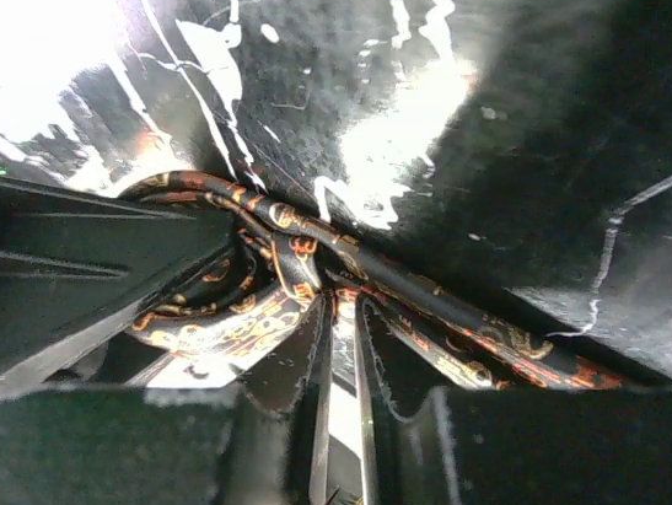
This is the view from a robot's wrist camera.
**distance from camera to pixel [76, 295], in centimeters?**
14.9 cm

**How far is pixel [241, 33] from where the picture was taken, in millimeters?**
83 mm

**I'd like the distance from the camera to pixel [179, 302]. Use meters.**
0.159 m

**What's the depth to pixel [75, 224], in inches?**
6.3 in

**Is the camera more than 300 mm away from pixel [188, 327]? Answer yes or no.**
no

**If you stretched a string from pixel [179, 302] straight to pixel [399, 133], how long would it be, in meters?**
0.108 m

